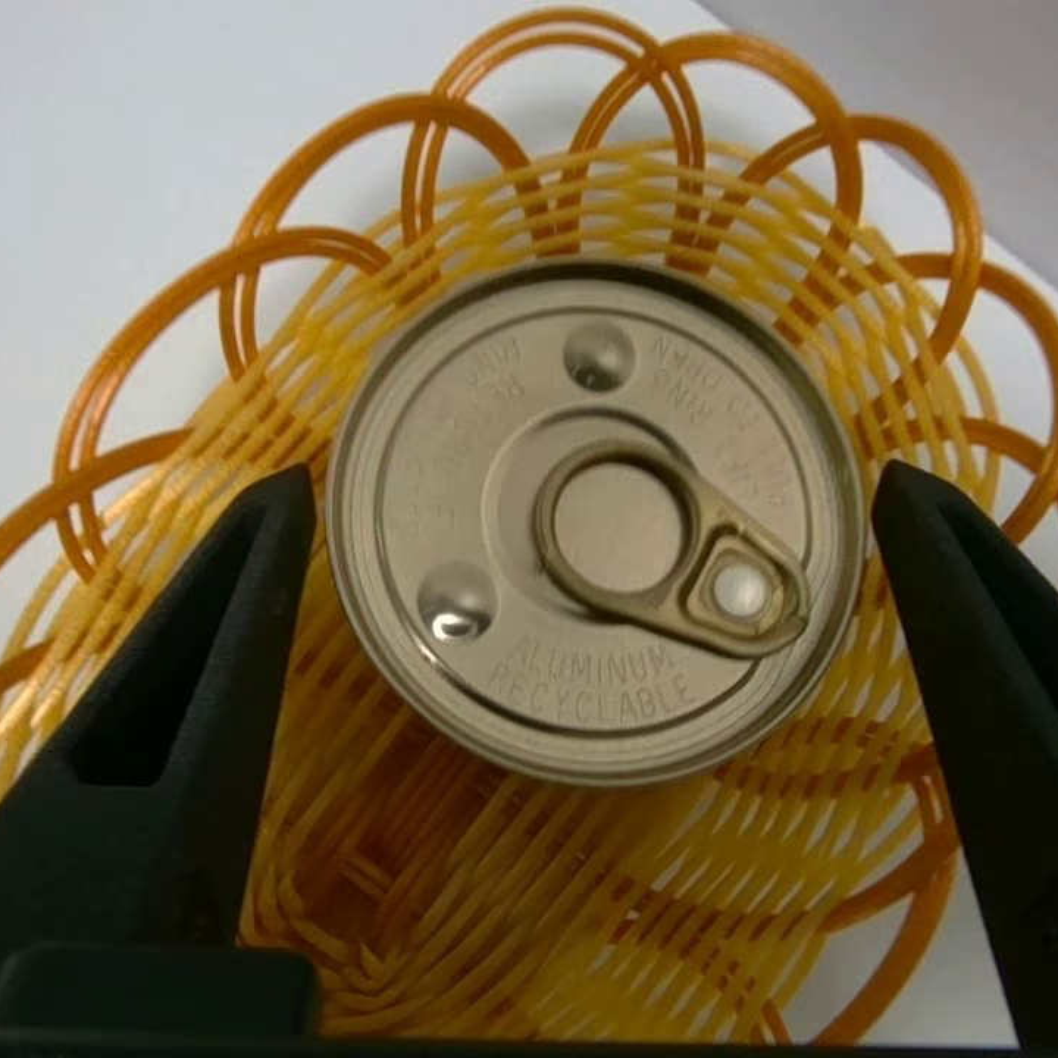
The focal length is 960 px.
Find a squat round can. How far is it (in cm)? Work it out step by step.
Pixel: (576, 637)
Opposite edges: (551, 779), (639, 265)
Span in pixels = √((639 - 551)² + (779 - 265)²) = 521 px
Actual span ≈ 6.4 cm
Distance from the camera = focal length · actual span / span in pixels = 960 · 6.4 / 521 = 11.8 cm
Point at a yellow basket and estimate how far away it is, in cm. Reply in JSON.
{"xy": [504, 905], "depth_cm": 14.2}
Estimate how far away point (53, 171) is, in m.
0.189
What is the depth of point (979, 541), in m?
0.105
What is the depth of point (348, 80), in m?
0.199
